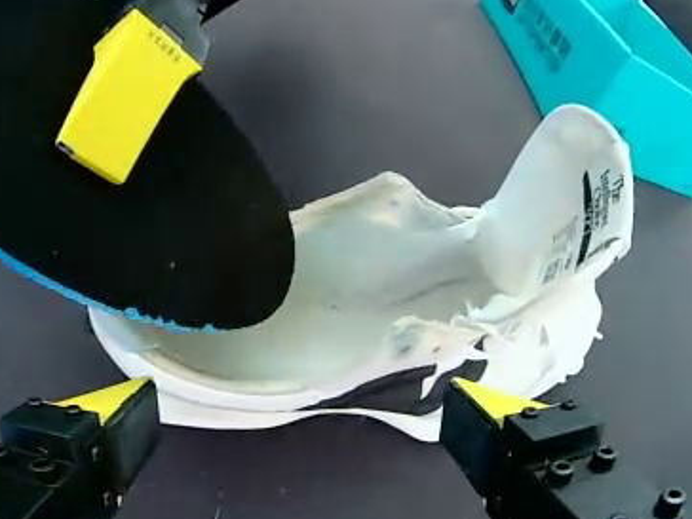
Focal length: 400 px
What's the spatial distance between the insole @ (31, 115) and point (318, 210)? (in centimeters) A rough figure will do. 11cm
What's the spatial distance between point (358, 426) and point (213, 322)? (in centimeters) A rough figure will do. 14cm
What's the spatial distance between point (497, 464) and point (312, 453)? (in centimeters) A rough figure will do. 15cm
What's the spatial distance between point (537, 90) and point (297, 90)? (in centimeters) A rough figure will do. 28cm
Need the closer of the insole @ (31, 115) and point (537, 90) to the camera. the insole @ (31, 115)
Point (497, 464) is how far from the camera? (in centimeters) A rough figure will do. 8cm
